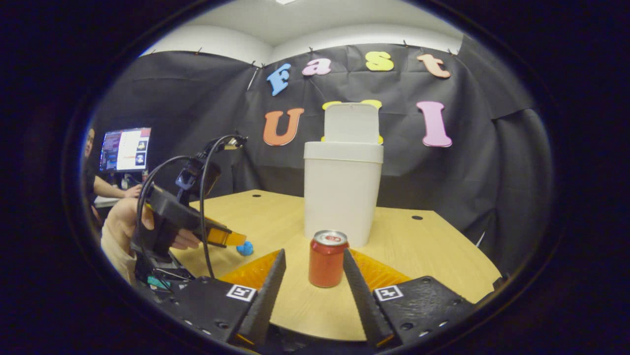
Of the surface at (325, 184) and the surface at (281, 296), the more distant from the viewpoint is the surface at (325, 184).
Along the camera's viewing axis, the surface at (324, 236) is two hundred forty-nine millimetres out.
Measured from the camera, the surface at (246, 184) is one thousand one hundred thirty millimetres away.
The distance from the camera to the surface at (341, 141) comes out to five hundred thirty-seven millimetres.
Of the surface at (394, 178) and the surface at (328, 269), the more remote from the camera is the surface at (394, 178).
The actual distance between the surface at (394, 178) and the surface at (281, 296) is close to seven hundred forty-nine millimetres.
Measured in 3D, the distance from the surface at (341, 141) to the surface at (324, 236) is four hundred two millimetres.
